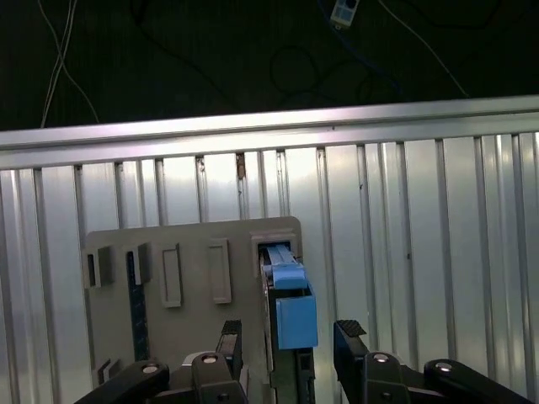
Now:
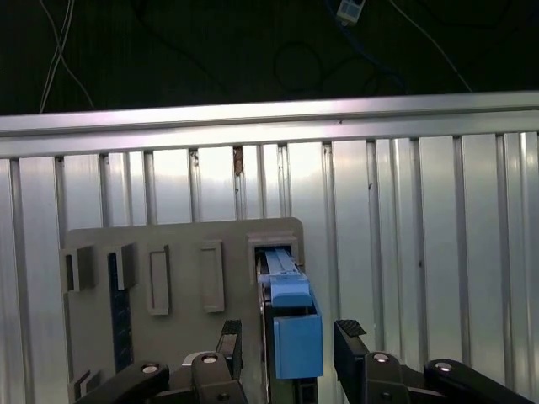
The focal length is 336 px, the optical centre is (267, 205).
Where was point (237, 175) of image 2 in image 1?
[239, 179]
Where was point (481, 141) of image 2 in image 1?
[461, 144]
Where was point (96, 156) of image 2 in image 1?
[111, 164]
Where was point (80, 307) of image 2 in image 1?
[100, 302]
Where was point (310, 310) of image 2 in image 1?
[306, 291]
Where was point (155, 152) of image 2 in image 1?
[165, 160]
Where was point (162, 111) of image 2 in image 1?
[171, 122]
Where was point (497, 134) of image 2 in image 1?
[475, 137]
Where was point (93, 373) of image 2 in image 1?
[113, 361]
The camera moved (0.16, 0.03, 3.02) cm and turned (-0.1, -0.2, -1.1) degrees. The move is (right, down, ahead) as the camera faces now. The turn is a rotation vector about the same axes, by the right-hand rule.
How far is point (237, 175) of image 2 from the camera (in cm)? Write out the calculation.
In image 1: (239, 179)
Lens distortion: small
Without the rotation = (239, 179) rotated by (0.1, 0.2, 1.1) degrees = (241, 178)
Parallax in x = 241 - 237 = 4 px, too small to triangulate
Depth by eye ~ 30.3 cm
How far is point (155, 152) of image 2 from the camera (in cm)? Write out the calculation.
In image 1: (165, 160)
Lens distortion: small
Without the rotation = (165, 160) rotated by (0.1, 0.2, 1.1) degrees = (167, 158)
Parallax in x = 167 - 155 = 12 px
Pixels from centre = 167 - 267 = -100 px
Depth = (focal length * move right - pixels from centre * move ahead) / parallax = (336 * 0.16 - (-100) * 3.02) / 12 = (53.76 - (-302)) / 12 = 355.76 / 12 = 29.6 cm
